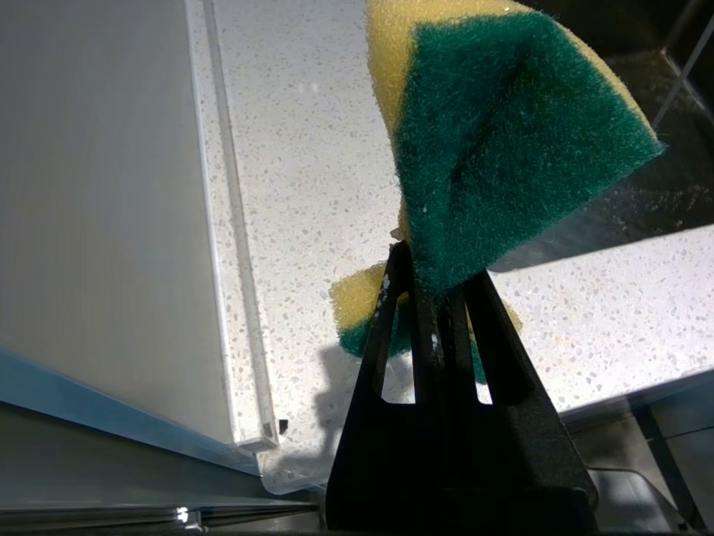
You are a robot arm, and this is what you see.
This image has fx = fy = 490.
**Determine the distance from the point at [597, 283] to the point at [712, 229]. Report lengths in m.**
around 0.106 metres

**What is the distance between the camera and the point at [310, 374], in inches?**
around 12.2 inches

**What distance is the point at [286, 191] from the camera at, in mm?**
around 371 millimetres

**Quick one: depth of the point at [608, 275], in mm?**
around 328 millimetres

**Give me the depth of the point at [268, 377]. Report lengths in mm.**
around 308 millimetres

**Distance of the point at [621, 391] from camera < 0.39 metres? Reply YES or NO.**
YES

